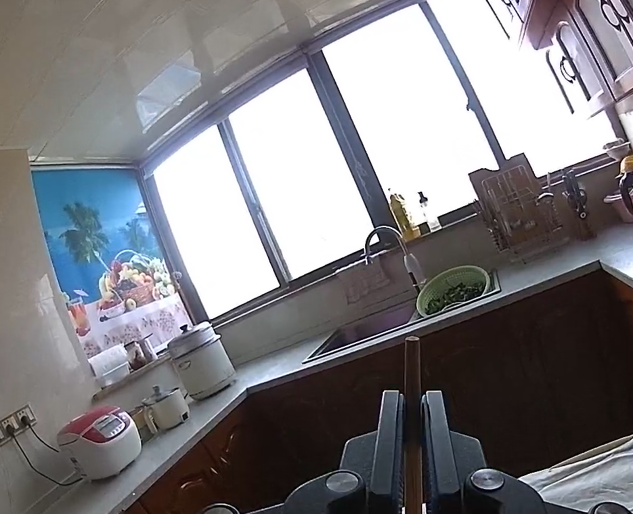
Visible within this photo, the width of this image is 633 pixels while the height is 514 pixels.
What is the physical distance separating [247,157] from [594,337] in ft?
6.594

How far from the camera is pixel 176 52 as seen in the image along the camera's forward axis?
1.646m

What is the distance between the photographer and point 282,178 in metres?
2.265

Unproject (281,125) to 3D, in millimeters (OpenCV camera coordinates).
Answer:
(-223, -744, 2229)

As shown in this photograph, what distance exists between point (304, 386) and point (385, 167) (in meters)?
1.158

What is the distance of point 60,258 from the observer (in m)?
1.773

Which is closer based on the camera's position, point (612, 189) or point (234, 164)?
point (612, 189)

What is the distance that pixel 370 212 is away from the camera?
206.9 cm

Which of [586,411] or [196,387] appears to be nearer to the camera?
[586,411]

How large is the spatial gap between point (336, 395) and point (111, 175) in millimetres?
1934

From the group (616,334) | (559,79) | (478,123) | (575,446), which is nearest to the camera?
(616,334)

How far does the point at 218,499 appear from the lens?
1.204 metres

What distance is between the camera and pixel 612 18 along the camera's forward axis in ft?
2.388

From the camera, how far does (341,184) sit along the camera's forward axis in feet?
6.997

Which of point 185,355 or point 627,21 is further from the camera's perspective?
point 185,355

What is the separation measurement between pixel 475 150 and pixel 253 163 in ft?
4.054

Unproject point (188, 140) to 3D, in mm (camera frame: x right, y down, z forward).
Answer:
(-841, -743, 2427)

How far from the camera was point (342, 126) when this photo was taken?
6.811 ft

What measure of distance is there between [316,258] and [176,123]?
127.8cm

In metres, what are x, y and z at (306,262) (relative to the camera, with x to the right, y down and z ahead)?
(-0.057, 0.029, 2.267)

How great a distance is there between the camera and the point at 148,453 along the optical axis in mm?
1242

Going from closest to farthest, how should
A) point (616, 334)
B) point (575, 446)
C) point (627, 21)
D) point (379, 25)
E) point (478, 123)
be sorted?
point (627, 21) → point (616, 334) → point (575, 446) → point (478, 123) → point (379, 25)

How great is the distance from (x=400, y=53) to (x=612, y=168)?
47.62 inches
